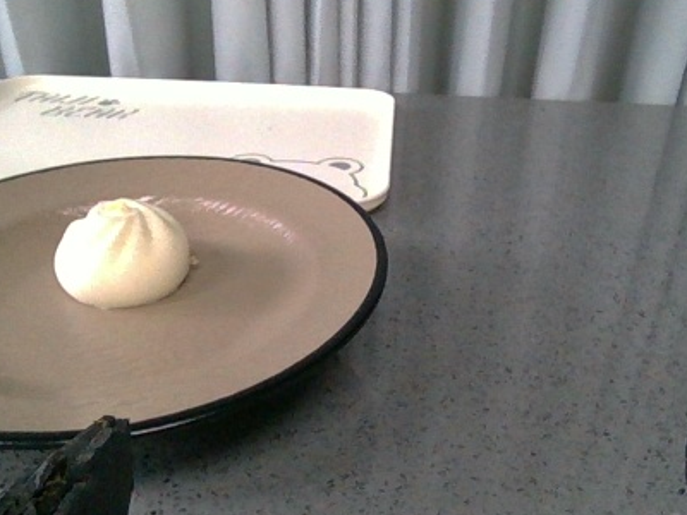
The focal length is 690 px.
The plate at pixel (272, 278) lies roughly 21.9 cm from the fingertips.
